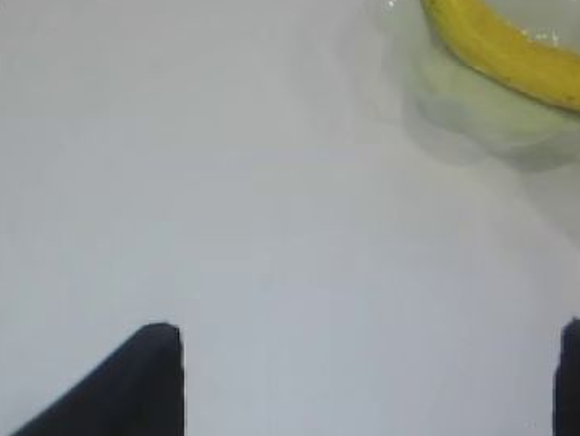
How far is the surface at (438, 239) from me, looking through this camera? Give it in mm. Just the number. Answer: 506
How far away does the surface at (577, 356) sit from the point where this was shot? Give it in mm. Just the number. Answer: 107
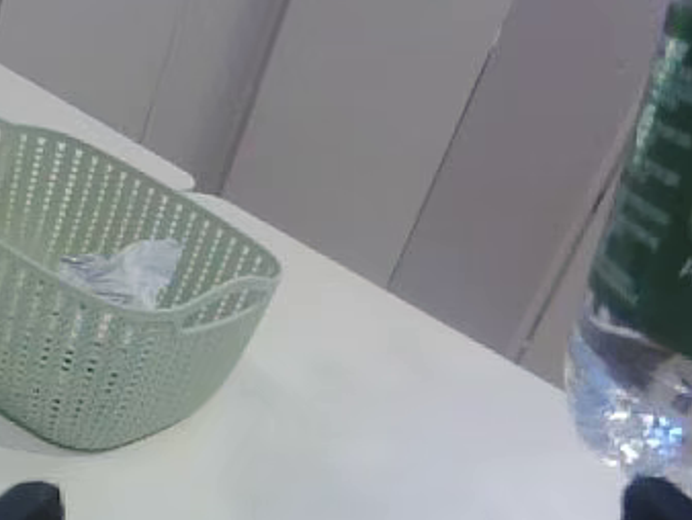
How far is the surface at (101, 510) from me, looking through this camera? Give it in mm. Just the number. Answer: 468
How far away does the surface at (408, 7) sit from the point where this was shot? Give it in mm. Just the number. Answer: 2052
